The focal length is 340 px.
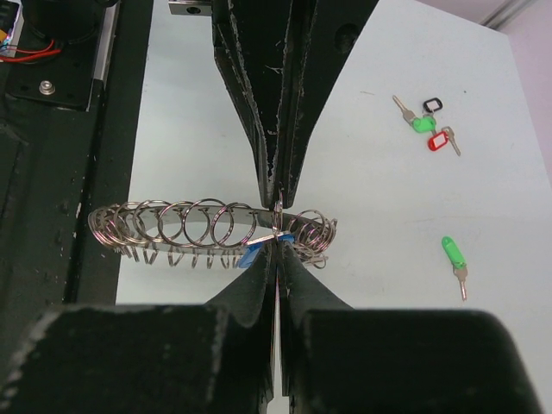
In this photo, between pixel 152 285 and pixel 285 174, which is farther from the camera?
pixel 152 285

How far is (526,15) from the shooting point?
66.9 cm

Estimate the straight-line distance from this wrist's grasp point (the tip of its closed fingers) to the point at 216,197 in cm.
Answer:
24.0

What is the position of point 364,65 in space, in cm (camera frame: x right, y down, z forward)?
(13.2, -22.5, 52.3)

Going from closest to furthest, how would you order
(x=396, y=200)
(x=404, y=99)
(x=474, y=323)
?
(x=474, y=323) → (x=396, y=200) → (x=404, y=99)

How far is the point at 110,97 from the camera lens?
370 millimetres

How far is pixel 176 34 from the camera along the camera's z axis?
1.380 feet

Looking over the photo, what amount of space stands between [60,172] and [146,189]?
0.080 m

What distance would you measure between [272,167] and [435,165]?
44.8 centimetres

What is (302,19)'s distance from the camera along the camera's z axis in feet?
0.350

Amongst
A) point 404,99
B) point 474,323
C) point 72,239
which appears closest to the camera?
point 474,323

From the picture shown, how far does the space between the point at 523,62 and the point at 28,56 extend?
82.3 cm

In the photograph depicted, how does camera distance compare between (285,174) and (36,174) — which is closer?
(285,174)

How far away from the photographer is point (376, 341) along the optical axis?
0.032 meters

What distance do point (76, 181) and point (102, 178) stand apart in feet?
0.077

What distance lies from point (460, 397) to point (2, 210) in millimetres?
381

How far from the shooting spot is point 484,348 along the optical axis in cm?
3.2

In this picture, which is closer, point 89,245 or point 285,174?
point 285,174

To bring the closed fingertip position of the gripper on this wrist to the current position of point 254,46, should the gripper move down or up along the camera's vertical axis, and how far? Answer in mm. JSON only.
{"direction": "up", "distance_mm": 69}

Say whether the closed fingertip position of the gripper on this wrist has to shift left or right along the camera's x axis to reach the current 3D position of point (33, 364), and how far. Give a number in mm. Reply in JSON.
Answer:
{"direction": "left", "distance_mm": 22}

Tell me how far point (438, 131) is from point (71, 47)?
516 mm

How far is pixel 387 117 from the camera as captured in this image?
1.664 feet

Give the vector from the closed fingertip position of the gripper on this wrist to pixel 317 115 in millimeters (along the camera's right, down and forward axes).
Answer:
(15, -52, -25)

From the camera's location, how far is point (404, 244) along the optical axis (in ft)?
1.473

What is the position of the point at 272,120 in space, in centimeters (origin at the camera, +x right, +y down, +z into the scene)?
(-0.3, -3.3, 12.4)

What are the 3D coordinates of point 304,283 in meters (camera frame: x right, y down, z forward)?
(0.007, 0.021, 0.094)

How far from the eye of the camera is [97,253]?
321 millimetres
